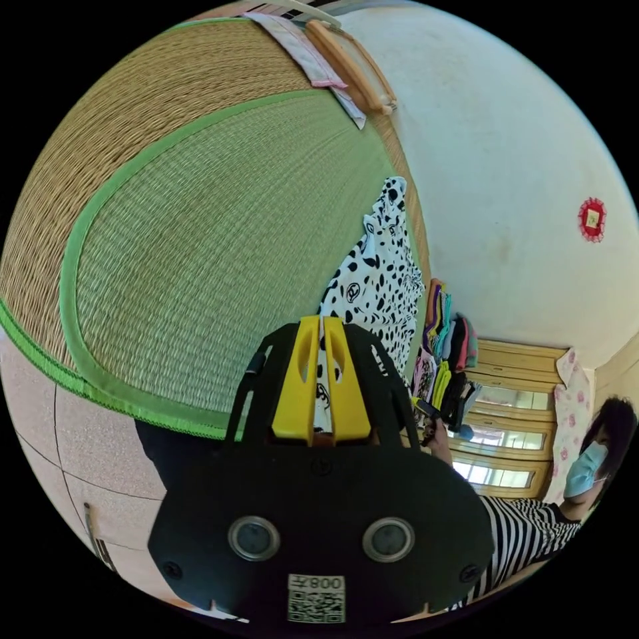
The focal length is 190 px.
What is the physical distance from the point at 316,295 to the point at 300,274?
4.1cm

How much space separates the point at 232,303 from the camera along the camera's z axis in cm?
15.8

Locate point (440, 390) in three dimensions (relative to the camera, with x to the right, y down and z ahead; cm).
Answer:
(72.7, 39.1, 97.5)

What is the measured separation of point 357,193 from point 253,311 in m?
0.331

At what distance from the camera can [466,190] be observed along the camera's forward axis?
60.4 cm

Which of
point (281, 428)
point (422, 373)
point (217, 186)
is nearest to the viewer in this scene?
point (281, 428)

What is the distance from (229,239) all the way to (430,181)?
1036 millimetres

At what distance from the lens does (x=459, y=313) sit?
4.980 feet

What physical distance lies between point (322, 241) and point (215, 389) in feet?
0.759

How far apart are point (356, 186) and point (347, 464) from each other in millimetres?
434

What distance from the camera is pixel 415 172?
66.6cm

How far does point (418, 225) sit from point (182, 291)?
1020mm

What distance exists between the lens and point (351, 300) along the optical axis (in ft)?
1.065

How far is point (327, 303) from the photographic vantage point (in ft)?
0.876

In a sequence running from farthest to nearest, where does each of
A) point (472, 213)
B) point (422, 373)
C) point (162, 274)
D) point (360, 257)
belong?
1. point (422, 373)
2. point (472, 213)
3. point (360, 257)
4. point (162, 274)

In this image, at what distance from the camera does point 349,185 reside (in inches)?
11.80

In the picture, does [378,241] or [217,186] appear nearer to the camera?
[217,186]

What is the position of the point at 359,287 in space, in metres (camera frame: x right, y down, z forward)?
(0.068, -0.072, 0.341)

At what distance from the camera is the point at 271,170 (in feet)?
0.552

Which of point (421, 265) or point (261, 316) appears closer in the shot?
point (261, 316)

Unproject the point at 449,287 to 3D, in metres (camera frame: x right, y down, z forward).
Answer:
(1.039, -0.321, 1.305)

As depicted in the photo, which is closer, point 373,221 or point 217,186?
point 217,186

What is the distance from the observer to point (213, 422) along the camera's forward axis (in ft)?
0.473
